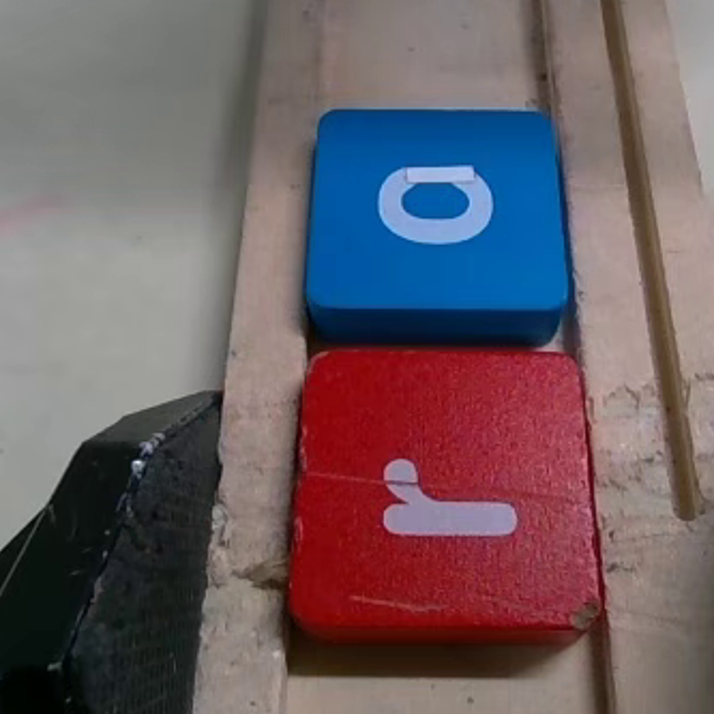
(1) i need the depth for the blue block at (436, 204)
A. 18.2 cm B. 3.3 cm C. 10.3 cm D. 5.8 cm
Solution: C. 10.3 cm
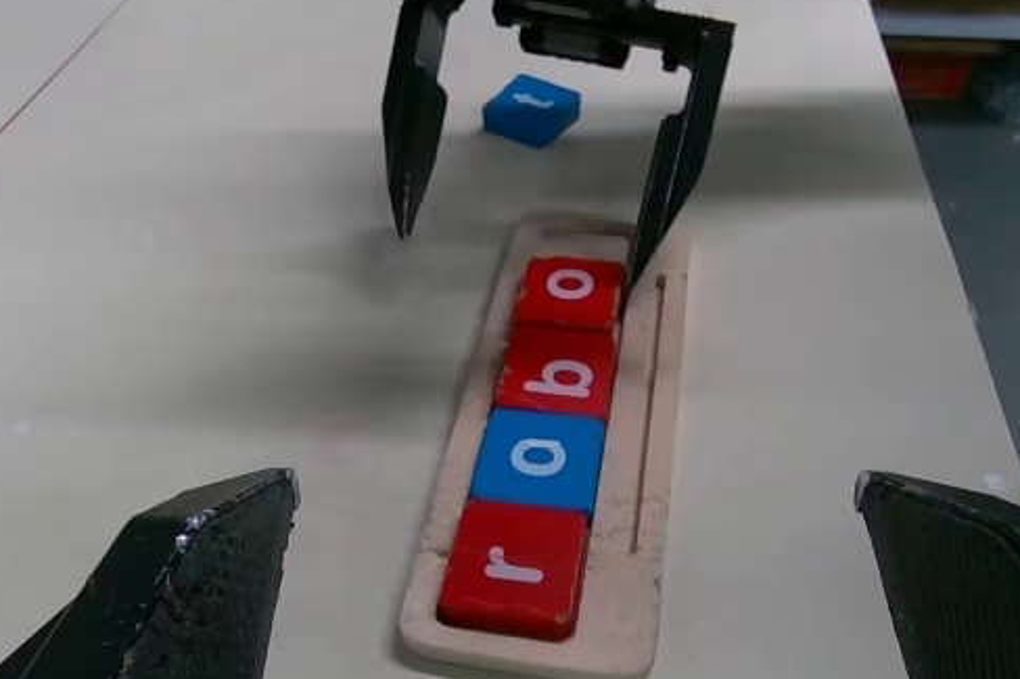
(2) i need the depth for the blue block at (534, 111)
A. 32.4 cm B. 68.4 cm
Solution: A. 32.4 cm
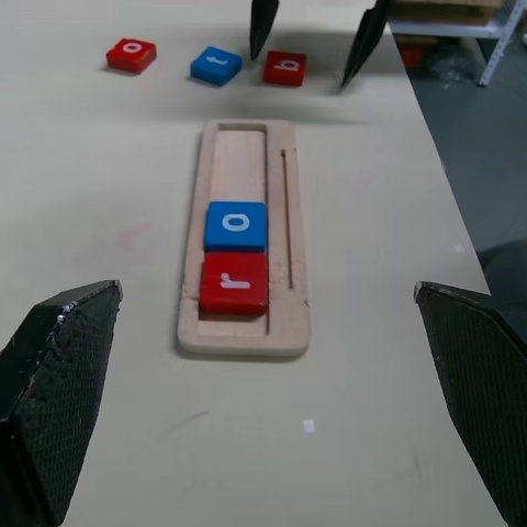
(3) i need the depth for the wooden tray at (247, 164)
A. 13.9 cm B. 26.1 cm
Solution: B. 26.1 cm
